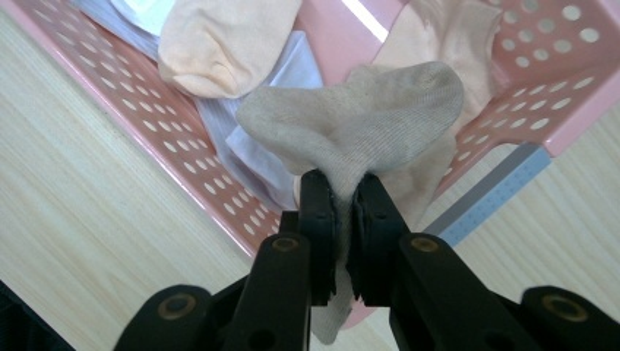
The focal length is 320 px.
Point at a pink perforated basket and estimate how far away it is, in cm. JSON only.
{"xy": [556, 48], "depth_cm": 18.3}
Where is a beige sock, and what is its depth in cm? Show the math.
Pixel: (224, 35)
Edge pixels: (160, 48), (281, 48)
Size in pixels = 281 − 160 = 121 px
Real size ≈ 8.0 cm
Distance = focal length × real size ÷ size in pixels = 320 × 8.0 ÷ 121 = 21.2 cm
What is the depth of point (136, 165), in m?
0.24
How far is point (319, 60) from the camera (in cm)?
22.7
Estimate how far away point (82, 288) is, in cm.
24.8
